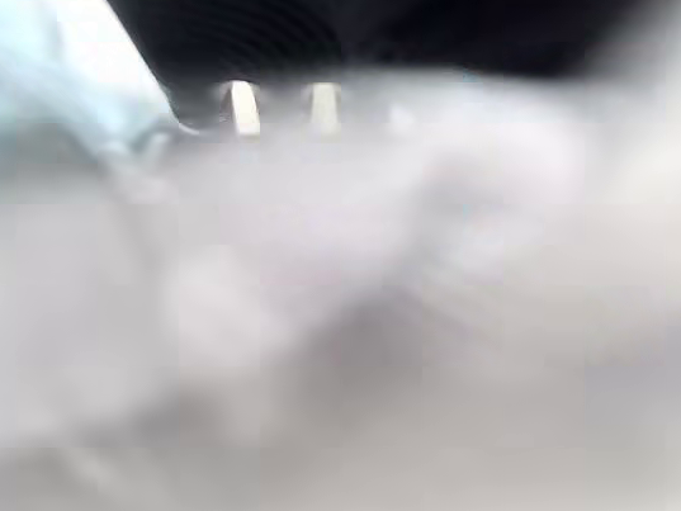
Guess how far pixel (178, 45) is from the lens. 91mm.
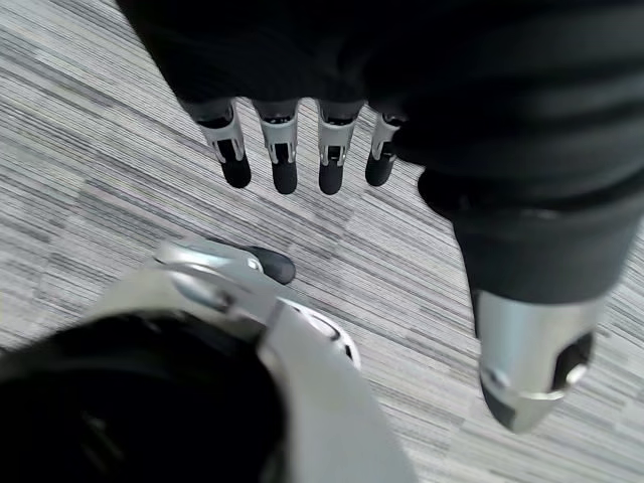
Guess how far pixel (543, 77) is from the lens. 38mm.
